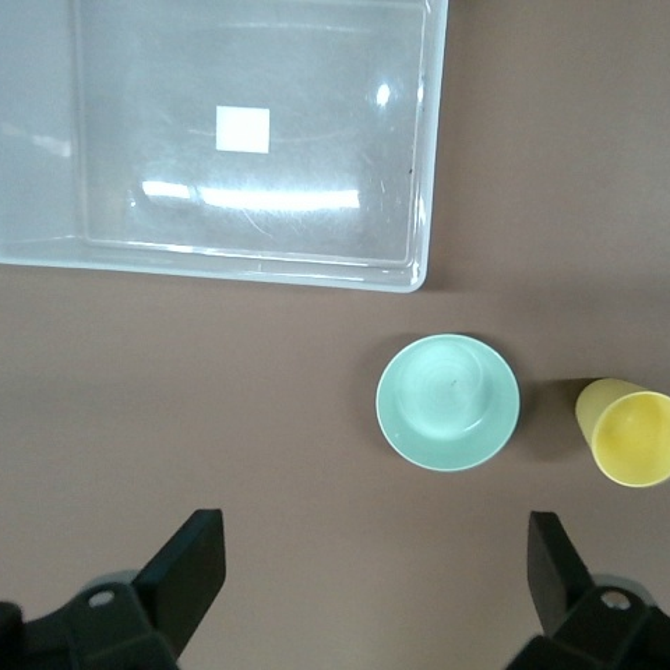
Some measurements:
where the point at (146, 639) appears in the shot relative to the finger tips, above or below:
Below
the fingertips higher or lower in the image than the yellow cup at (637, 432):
Lower
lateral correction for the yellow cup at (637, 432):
Right
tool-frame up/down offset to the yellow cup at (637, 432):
Down: 0.045 m
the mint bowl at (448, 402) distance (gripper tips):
0.339 m
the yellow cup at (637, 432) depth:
0.475 m
